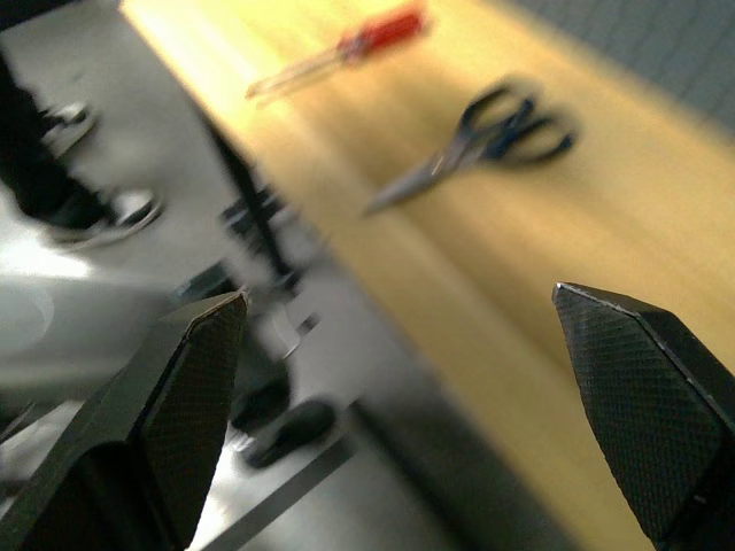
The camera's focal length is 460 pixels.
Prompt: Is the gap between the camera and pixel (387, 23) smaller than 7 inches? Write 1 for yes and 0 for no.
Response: 0

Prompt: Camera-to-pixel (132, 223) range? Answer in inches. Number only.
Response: 44.6

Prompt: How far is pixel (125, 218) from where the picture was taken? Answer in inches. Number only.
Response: 43.9

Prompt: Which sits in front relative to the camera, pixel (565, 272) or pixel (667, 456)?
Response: pixel (667, 456)

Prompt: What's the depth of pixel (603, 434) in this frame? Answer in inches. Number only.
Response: 3.3

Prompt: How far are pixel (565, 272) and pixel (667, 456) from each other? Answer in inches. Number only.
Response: 9.3

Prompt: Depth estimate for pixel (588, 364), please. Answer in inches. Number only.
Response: 3.6

